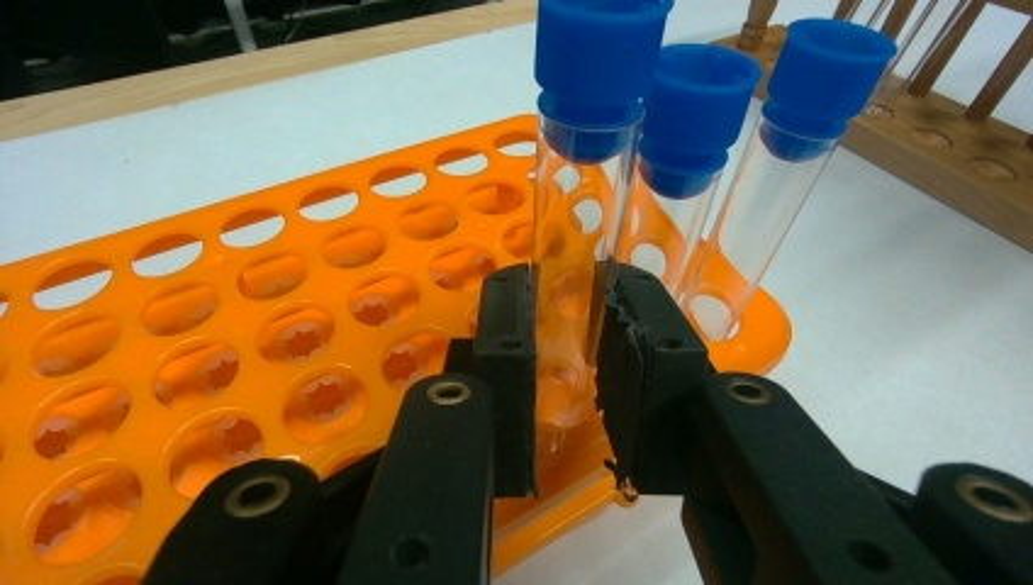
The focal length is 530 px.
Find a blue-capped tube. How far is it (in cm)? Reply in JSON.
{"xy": [705, 79], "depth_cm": 7.5}
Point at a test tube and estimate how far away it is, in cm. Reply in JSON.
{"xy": [834, 59], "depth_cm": 7.9}
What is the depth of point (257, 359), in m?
0.121
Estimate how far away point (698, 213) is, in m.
0.085
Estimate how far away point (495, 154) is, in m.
0.178
